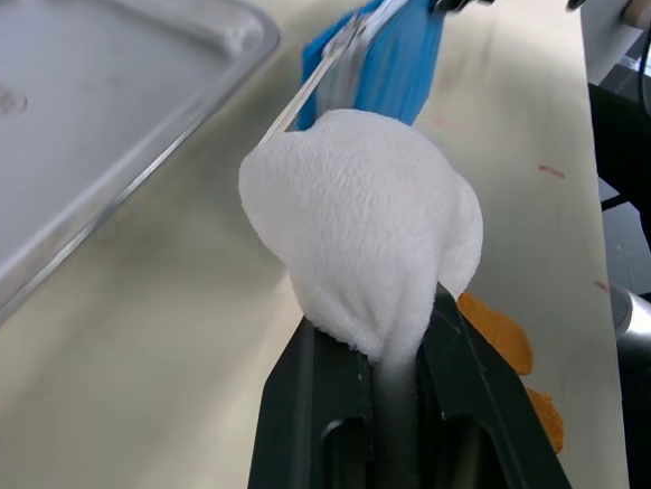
Between pixel column 583, row 368 and pixel column 489, row 354, the nearer to the camera turns out to be pixel column 489, row 354.
The distance of pixel column 489, row 354 from pixel column 594, row 355 is about 0.19 m.
Taking pixel column 112, row 54 as the reference, pixel column 572, row 100 is farther away by 0.11 m.
Between pixel column 594, row 355 and pixel column 218, row 321, the one that comes first in depth is pixel column 218, row 321.
Seen from the camera, pixel column 258, row 103 lies at a depth of 0.27 m.
